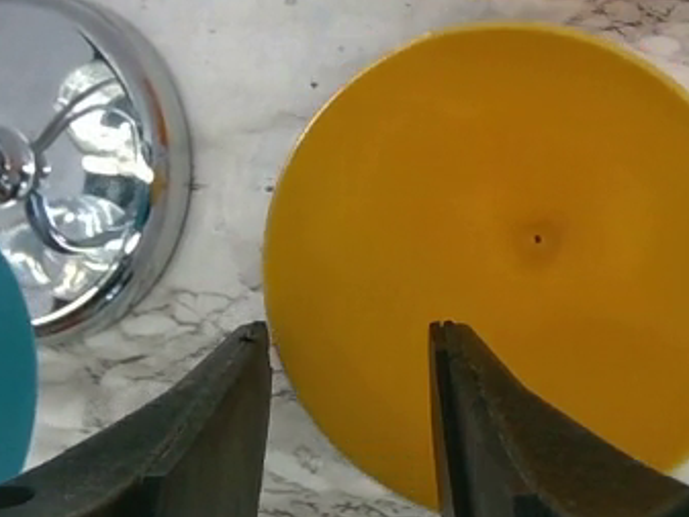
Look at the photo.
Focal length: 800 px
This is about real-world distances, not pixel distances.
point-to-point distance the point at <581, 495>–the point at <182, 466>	1.6 in
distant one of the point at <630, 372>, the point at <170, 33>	the point at <170, 33>
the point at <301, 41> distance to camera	12.2 in
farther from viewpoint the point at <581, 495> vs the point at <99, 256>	the point at <99, 256>
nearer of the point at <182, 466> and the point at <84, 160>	the point at <182, 466>
